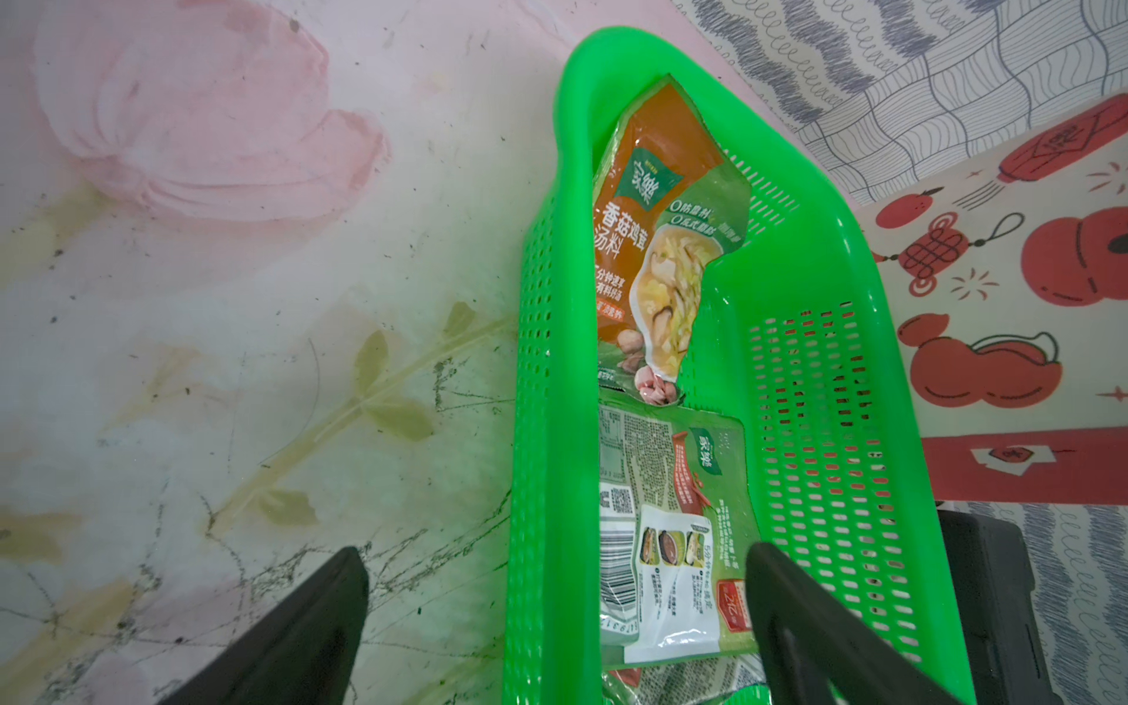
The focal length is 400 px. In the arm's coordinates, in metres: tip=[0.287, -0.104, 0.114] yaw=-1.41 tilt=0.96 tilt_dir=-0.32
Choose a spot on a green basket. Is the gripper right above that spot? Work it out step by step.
Green basket: pixel (793, 361)
Going straight down, the gripper lands at: (549, 564)
Error right in the picture: about 0.239 m
Error up in the picture: about 0.101 m
Picture right, in the arm's axes = (cos(yaw), sin(yaw)) = (cos(-1.41), sin(-1.41)) = (0.160, -0.987)
Picture up, in the arm's axes = (-sin(yaw), cos(yaw)) = (0.987, 0.160)
Move = error right * picture right + error up * picture up = 0.239 * (0.160, -0.987) + 0.101 * (0.987, 0.160) = (0.138, -0.220) m
Target = tip + move = (0.287, -0.104) + (0.138, -0.220) = (0.425, -0.324) m
Distance to move = sqrt(0.138^2 + (-0.220)^2) = 0.260 m
Lined up (within 0.02 m)? 0.260 >= 0.02, so no
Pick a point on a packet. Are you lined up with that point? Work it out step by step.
Packet: pixel (679, 532)
Going straight down, the gripper lands at: (549, 564)
Error right in the picture: about 0.130 m
Error up in the picture: about -0.004 m
Picture right, in the arm's axes = (cos(yaw), sin(yaw)) = (cos(-1.41), sin(-1.41)) = (0.160, -0.987)
Picture up, in the arm's axes = (-sin(yaw), cos(yaw)) = (0.987, 0.160)
Move = error right * picture right + error up * picture up = 0.130 * (0.160, -0.987) + (-0.004) * (0.987, 0.160) = (0.017, -0.129) m
Target = tip + move = (0.287, -0.104) + (0.017, -0.129) = (0.304, -0.233) m
Distance to move = sqrt(0.017^2 + (-0.129)^2) = 0.130 m
Lined up (within 0.02 m)? 0.130 >= 0.02, so no
